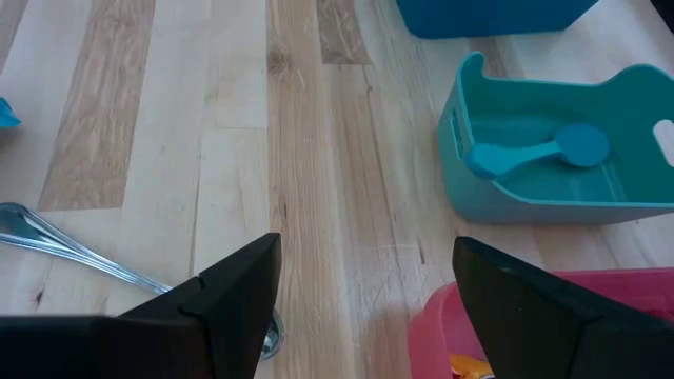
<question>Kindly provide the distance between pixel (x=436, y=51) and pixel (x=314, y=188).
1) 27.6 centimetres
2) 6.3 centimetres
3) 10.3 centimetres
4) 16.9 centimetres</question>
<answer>4</answer>
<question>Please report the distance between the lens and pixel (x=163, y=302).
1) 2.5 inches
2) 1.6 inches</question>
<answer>1</answer>
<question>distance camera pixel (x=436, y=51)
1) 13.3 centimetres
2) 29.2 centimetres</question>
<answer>2</answer>
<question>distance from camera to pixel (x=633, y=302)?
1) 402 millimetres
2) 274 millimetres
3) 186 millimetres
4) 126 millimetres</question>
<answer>3</answer>
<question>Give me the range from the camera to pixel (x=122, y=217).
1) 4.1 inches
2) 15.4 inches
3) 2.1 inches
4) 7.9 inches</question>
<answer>4</answer>
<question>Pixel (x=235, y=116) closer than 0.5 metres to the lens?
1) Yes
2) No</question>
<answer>1</answer>
